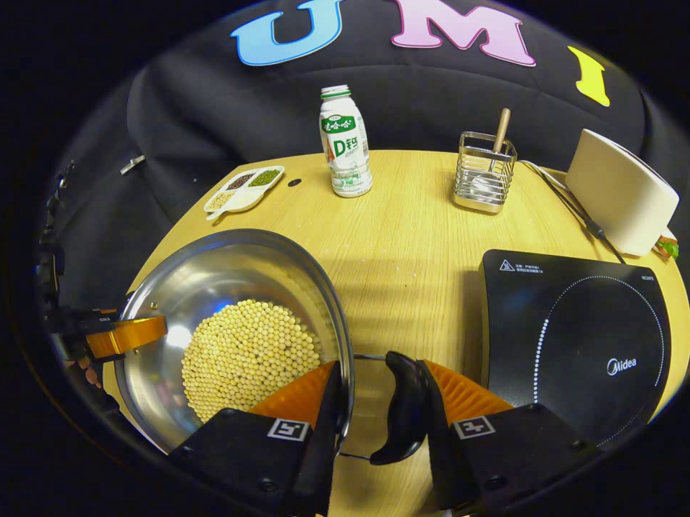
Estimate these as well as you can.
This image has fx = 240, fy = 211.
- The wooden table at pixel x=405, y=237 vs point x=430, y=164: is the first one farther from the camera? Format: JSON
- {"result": false}
